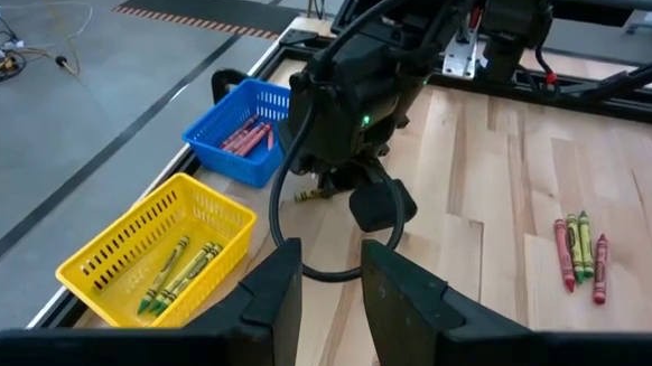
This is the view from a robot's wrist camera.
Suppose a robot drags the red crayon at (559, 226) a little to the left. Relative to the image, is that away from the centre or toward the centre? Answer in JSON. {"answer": "toward the centre"}
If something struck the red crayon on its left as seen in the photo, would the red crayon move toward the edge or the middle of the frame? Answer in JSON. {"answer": "the edge"}
